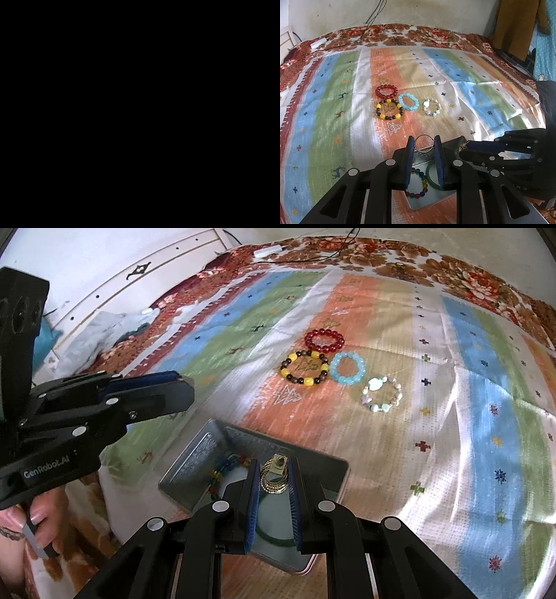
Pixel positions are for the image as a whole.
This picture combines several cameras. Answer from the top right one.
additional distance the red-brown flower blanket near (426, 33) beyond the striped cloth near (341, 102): 54.2 cm.
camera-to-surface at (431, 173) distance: 22.9 cm.
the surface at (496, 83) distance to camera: 56.2 cm.
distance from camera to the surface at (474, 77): 54.5 cm.
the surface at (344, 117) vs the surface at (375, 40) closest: The surface at (344, 117).
